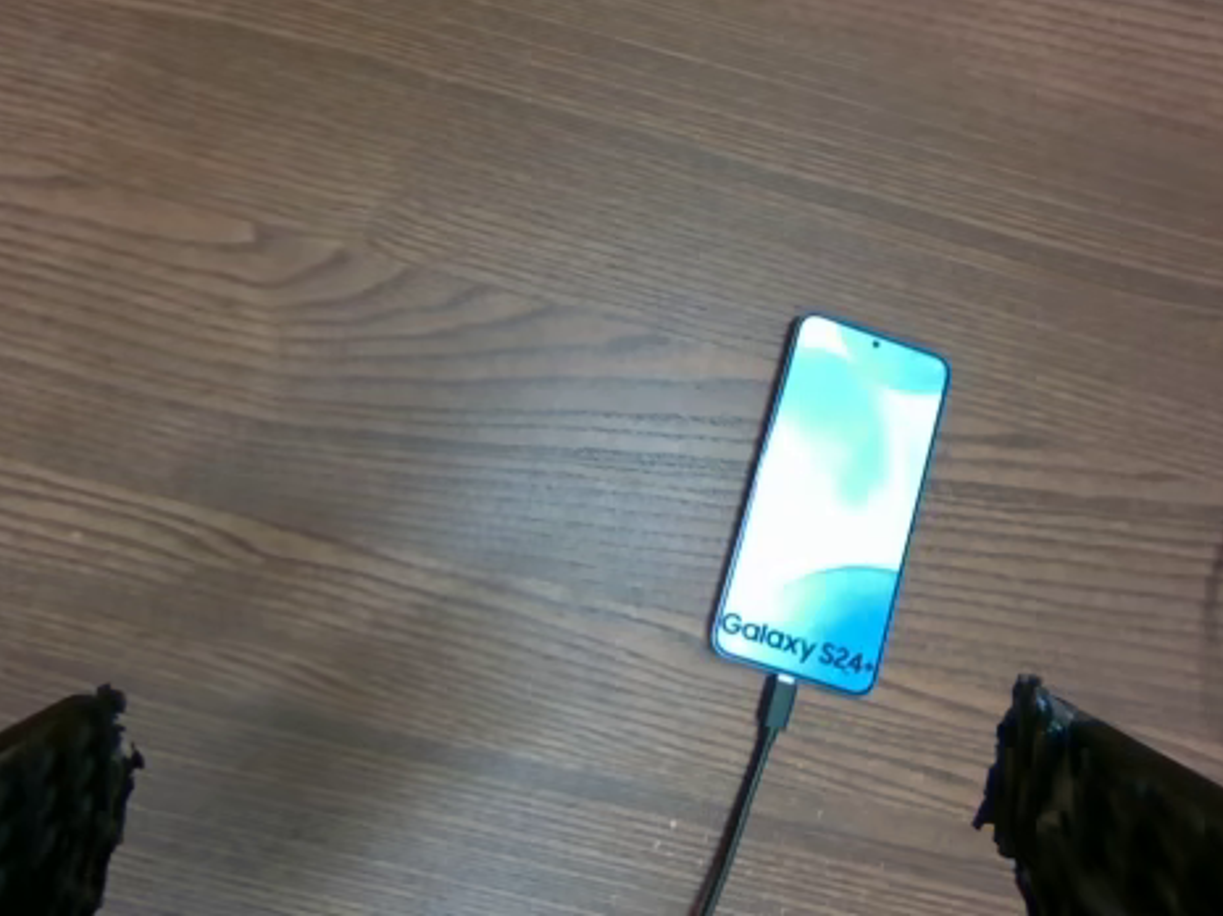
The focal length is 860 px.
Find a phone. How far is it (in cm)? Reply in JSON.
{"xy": [803, 617], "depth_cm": 36.7}
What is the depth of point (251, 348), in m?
0.363
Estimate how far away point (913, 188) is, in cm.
40.7
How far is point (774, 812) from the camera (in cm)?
36.4
